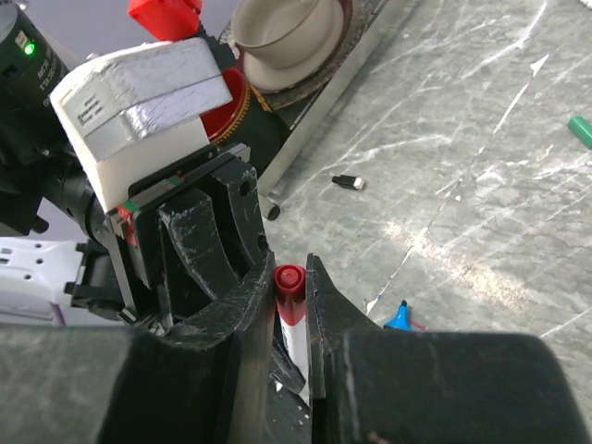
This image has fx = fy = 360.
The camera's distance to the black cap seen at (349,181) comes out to 43 cm.
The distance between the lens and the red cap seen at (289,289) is 13 cm.
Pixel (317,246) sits 43 cm from the camera.
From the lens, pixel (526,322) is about 29 cm away.
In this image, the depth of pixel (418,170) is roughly 39 cm.
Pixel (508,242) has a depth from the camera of 32 cm.
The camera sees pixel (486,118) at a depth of 38 cm.
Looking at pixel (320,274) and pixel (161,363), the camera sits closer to pixel (161,363).
